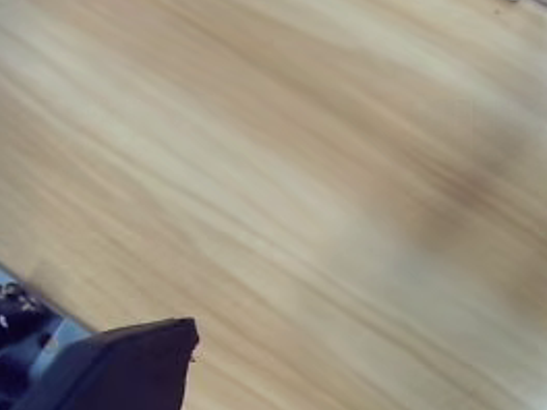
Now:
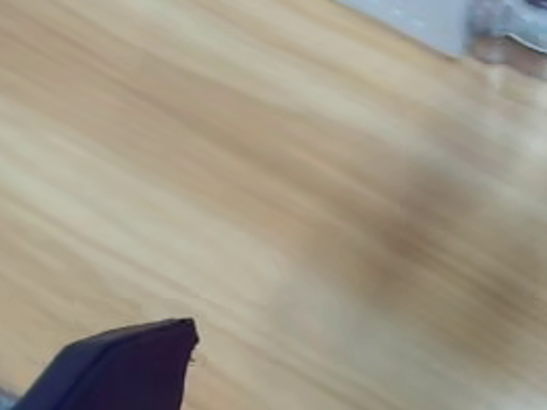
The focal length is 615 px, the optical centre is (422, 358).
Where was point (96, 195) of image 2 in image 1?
[159, 129]
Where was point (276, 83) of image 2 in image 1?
[337, 24]
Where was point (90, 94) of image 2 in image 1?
[157, 30]
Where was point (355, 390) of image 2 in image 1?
[399, 327]
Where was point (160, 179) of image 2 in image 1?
[221, 115]
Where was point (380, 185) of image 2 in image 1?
[433, 127]
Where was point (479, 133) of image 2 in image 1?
[535, 78]
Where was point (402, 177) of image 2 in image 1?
[456, 119]
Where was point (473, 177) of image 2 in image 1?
[526, 121]
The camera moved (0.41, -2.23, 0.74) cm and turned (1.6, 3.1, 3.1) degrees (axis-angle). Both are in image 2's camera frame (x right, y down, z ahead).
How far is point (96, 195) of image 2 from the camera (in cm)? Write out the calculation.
Same point in image 1: (159, 129)
Lens distortion: small
Without the rotation = (159, 129) rotated by (-1.6, -3.1, -3.1) degrees = (110, 158)
Disparity in y = 158 − 195 = -37 px
Pixels from centre = 158 − 358 = -200 px
Depth = (focal length × move down − pixels from centre × move ahead) / disparity = (615 × (-2.23) − (-200) × 0.74) / (-37) = (-1371.45 − (-148)) / (-37) = -1223.45 / (-37) = 33.1 cm
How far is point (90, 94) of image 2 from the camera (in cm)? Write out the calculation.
Same point in image 1: (157, 30)
Lens distortion: small
Without the rotation = (157, 30) rotated by (-1.6, -3.1, -3.1) degrees = (103, 59)
Disparity in y = 59 − 94 = -35 px
Pixels from centre = 59 − 358 = -299 px
Depth = (focal length × move down − pixels from centre × move ahead) / disparity = (615 × (-2.23) − (-299) × 0.74) / (-35) = (-1371.45 − (-221.26)) / (-35) = -1150.19 / (-35) = 32.9 cm
